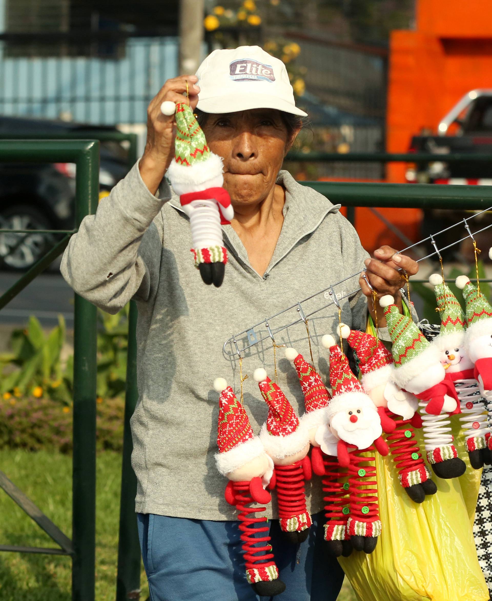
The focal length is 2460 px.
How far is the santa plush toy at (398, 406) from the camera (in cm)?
400.4
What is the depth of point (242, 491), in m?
3.968
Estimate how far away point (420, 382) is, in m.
3.958
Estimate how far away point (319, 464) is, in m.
4.023
